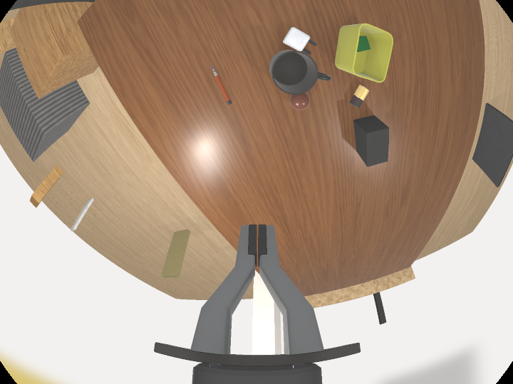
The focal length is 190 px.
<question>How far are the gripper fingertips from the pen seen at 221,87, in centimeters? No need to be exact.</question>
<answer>approximately 34cm</answer>
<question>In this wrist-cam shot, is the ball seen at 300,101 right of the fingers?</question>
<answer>yes</answer>
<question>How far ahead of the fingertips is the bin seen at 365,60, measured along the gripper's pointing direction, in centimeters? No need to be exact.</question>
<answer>approximately 33cm</answer>
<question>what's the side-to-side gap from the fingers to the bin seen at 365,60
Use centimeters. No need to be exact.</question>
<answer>right by 23cm</answer>
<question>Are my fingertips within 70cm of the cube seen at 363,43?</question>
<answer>yes</answer>
